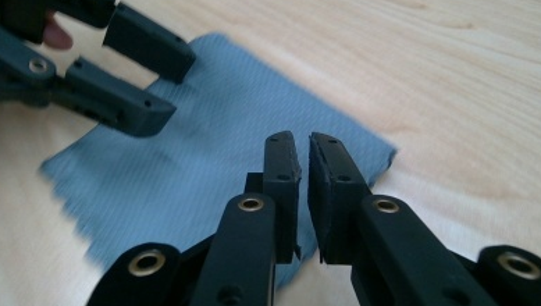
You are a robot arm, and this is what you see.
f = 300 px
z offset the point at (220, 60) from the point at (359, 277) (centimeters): 9.8
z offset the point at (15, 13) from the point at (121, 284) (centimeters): 8.4
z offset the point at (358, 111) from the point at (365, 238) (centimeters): 9.3
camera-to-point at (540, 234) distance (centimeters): 11.7
